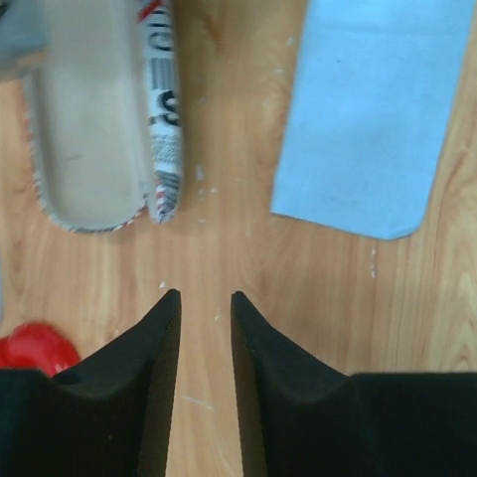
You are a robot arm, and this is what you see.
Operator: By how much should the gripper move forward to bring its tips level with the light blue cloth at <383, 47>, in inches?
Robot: around 4.0 inches
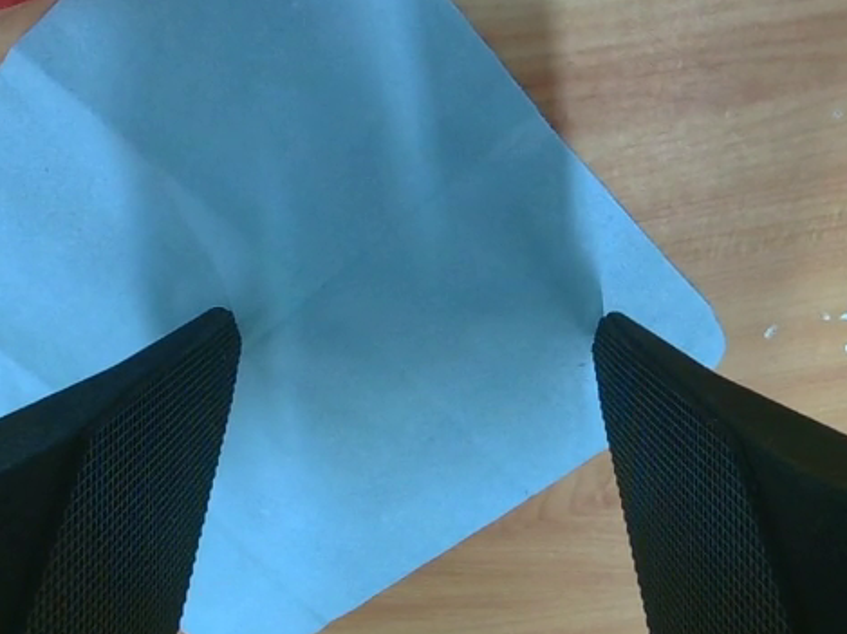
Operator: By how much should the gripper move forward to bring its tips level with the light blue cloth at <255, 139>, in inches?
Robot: around 0.7 inches
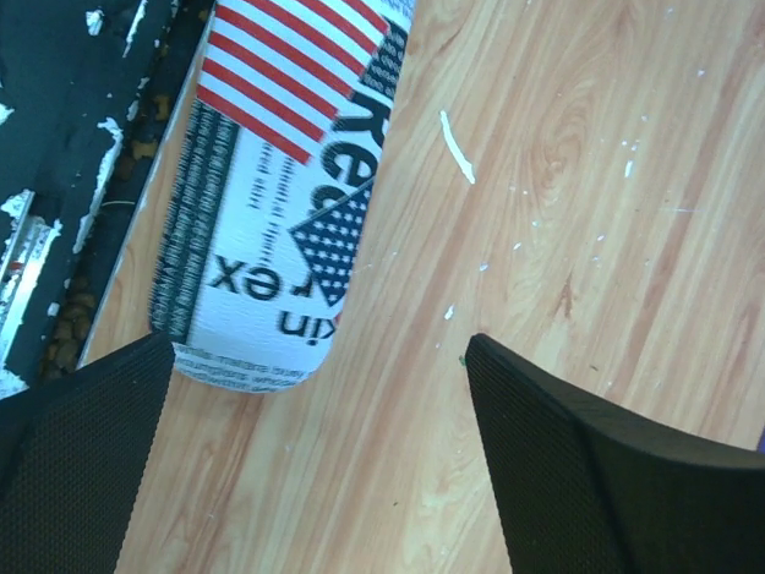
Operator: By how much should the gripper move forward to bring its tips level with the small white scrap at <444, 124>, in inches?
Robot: around 4.4 inches
